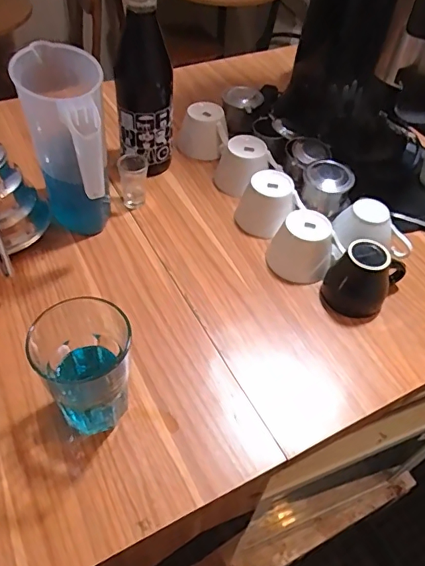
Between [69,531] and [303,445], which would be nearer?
[69,531]

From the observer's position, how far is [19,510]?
42.8 cm

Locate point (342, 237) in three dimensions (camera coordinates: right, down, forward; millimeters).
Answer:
(176, -62, 645)

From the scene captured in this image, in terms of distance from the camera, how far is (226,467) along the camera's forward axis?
469 millimetres

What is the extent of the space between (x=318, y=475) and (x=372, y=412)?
0.215 metres

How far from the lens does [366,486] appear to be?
109.2cm

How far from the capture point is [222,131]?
0.773m

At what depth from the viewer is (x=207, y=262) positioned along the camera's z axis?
2.103 feet

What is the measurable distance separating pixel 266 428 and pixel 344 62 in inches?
24.03

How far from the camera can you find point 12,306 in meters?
0.573

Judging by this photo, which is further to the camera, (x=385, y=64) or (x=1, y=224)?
(x=385, y=64)

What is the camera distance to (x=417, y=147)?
0.842 meters

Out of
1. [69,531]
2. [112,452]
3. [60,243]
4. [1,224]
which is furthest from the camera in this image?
[60,243]

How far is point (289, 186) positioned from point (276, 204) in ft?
0.111

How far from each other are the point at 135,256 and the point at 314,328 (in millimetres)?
252

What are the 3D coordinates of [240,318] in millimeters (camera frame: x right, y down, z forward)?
(34, 44, 588)

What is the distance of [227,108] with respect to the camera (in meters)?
0.828

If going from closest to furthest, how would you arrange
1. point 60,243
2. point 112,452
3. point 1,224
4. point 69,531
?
point 69,531
point 112,452
point 1,224
point 60,243

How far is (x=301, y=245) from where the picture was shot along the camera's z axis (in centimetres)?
60.8

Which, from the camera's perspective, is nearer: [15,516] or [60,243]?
[15,516]

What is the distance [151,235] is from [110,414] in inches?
10.81

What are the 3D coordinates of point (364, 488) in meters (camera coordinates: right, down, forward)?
(0.344, 0.467, 1.089)

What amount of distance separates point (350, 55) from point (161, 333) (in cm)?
55.5
